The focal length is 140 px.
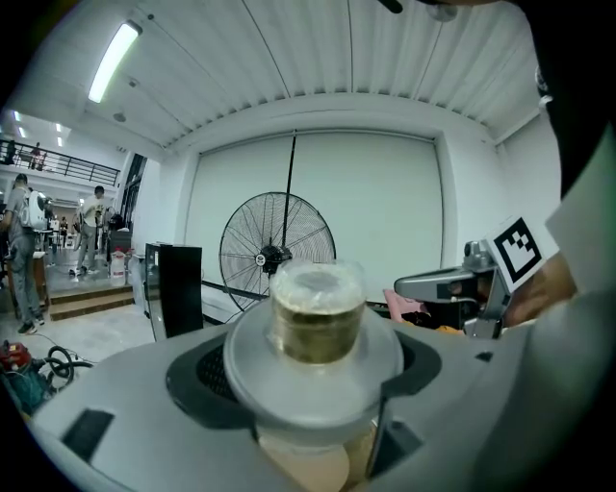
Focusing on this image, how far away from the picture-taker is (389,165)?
1.384 metres

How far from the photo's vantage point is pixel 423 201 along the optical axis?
1.302m

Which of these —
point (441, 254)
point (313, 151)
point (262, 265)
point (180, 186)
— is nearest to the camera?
point (262, 265)

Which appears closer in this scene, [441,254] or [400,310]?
[400,310]

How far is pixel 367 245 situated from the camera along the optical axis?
1.447 metres

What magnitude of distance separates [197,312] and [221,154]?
2.270 m

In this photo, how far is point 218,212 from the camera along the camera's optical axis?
184.3cm

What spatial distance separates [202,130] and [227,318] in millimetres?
2861

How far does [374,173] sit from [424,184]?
59.6 centimetres

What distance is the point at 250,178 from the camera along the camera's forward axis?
1.742 meters

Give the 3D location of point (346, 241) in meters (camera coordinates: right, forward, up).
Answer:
(0.401, 1.498, 0.060)

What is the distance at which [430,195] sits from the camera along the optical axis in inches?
50.45

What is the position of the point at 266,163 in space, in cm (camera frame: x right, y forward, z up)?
(-54.3, 169.8, 109.0)

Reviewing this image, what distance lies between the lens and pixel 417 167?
1.309 meters

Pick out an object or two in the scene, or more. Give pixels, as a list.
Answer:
- small container (315, 312)

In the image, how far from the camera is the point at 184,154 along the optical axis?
5.973 feet

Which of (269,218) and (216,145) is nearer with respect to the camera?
(269,218)

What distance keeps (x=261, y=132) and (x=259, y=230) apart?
1669 mm
